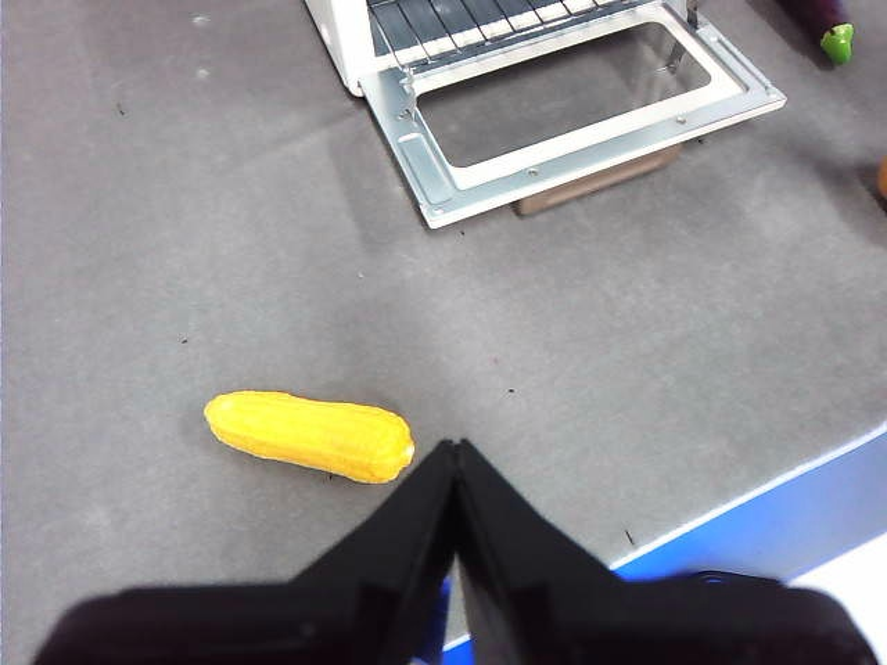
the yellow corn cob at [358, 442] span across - 0.038 meters
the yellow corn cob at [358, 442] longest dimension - 0.132 meters
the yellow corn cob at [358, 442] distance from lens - 0.372 meters
